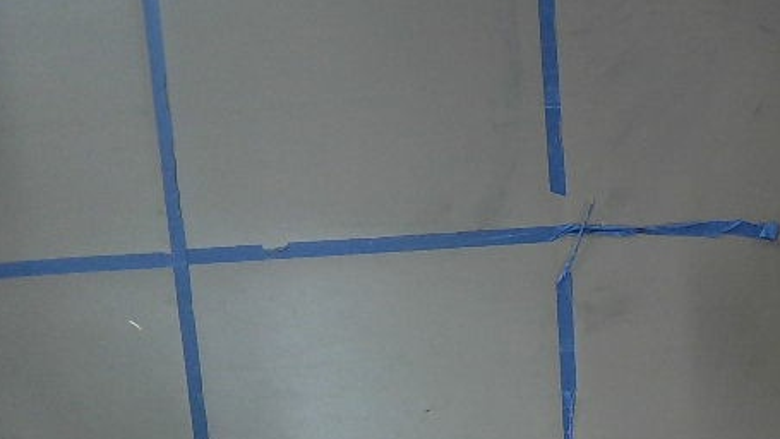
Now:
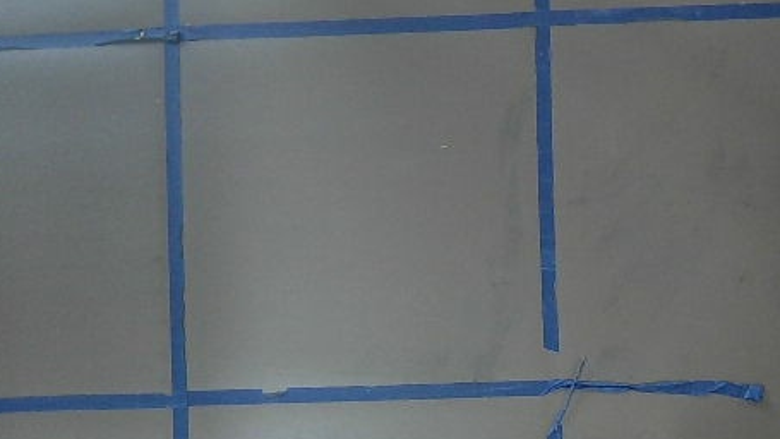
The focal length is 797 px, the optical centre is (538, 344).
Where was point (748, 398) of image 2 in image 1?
[763, 237]
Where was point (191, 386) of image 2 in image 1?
[190, 244]
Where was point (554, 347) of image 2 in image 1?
[561, 190]
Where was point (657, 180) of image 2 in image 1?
[666, 5]
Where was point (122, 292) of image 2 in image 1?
[110, 148]
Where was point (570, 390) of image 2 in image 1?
[578, 235]
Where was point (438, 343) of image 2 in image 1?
[440, 191]
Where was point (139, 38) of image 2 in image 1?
out of view
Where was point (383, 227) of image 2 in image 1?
[376, 67]
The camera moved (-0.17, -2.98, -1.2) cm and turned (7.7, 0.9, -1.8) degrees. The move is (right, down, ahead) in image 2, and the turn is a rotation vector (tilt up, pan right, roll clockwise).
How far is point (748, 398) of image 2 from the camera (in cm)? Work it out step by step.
Same point in image 1: (763, 237)
Lens distortion: small
Without the rotation = (763, 237) rotated by (-7.7, -0.9, 1.8) degrees = (749, 352)
Parallax in y = 352 − 398 = -46 px
Pixels from centre = 352 − 344 = 8 px
Depth = (focal length × move down − pixels from centre × move ahead) ÷ parallax = (797 × (-2.98) − 8 × (-1.2)) ÷ (-46) = (-2375.06 − (-9.6)) ÷ (-46) = -2365.46 ÷ (-46) = 51.4 cm
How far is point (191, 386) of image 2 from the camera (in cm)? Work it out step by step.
Same point in image 1: (190, 244)
Lens distortion: small
Without the rotation = (190, 244) rotated by (-7.7, -0.9, 1.8) degrees = (180, 340)
Parallax in y = 340 − 386 = -46 px
Pixels from centre = 340 − 344 = -4 px
Depth = (focal length × move down − pixels from centre × move ahead) ÷ parallax = (797 × (-2.98) − (-4) × (-1.2)) ÷ (-46) = (-2375.06 − 4.8) ÷ (-46) = -2379.86 ÷ (-46) = 51.7 cm
